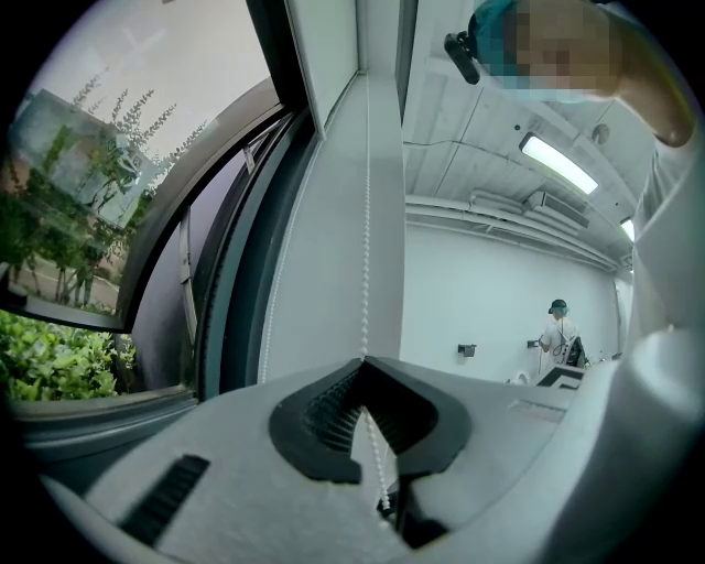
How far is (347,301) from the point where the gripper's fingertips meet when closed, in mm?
159

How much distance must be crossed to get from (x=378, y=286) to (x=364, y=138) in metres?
0.413

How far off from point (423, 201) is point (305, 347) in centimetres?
174.9

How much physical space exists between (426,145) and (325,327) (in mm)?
1731

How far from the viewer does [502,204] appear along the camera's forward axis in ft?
4.905

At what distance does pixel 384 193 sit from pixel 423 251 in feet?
5.738

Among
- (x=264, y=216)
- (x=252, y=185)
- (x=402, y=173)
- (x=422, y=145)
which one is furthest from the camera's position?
(x=422, y=145)

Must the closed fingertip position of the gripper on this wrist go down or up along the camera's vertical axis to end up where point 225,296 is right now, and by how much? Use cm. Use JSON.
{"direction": "up", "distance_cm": 2.9}

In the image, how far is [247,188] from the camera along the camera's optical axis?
237mm

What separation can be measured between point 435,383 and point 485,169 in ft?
7.153

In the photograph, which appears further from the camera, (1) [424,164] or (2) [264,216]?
(1) [424,164]

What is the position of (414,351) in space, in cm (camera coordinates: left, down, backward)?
(-60.6, 73.8, -159.4)

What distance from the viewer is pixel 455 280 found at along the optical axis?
1778mm

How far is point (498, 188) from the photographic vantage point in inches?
57.15

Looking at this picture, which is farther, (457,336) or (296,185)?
(457,336)

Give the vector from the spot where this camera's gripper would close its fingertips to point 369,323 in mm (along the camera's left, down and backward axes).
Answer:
(-13, 13, -144)

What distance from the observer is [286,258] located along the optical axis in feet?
0.958

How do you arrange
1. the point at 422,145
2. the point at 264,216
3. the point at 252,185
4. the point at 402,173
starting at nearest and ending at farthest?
the point at 252,185
the point at 264,216
the point at 402,173
the point at 422,145

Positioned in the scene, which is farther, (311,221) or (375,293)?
(311,221)

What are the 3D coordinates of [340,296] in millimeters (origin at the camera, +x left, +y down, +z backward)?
(25, 26, -269)

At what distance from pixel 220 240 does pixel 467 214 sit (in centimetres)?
213.0

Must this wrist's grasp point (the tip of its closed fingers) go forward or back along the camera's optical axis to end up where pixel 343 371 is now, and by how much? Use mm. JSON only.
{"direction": "back", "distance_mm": 20}

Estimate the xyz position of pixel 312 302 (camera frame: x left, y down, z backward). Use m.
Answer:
(0.073, 0.036, -0.269)

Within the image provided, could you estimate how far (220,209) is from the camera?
0.278 meters

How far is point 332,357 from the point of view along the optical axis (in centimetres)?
24.3

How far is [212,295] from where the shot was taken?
0.637 ft

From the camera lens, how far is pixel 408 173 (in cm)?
161.1
